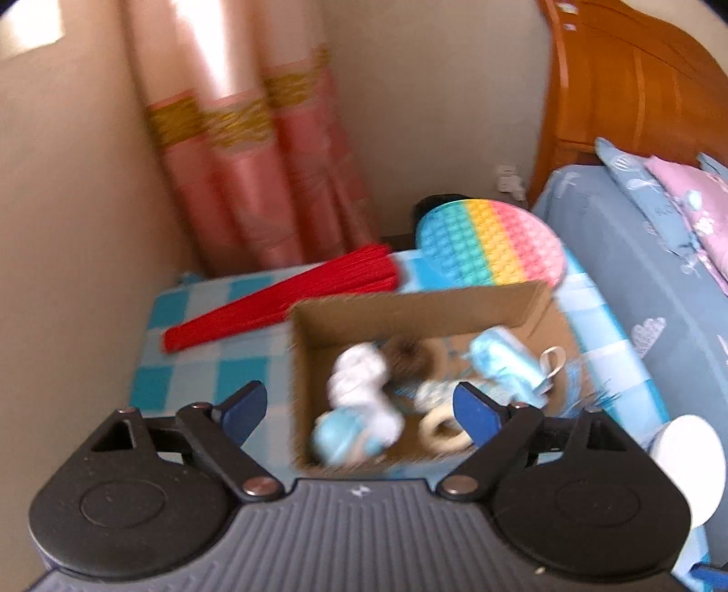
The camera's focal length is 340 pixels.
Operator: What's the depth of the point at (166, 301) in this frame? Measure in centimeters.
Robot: 39.1
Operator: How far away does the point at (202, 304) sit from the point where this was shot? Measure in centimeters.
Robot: 38.1
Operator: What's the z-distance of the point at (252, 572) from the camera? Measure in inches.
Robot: 1.5
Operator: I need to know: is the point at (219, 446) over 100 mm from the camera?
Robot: no
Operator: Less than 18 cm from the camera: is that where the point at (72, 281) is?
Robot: no
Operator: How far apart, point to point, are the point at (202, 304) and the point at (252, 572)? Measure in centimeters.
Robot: 38.7
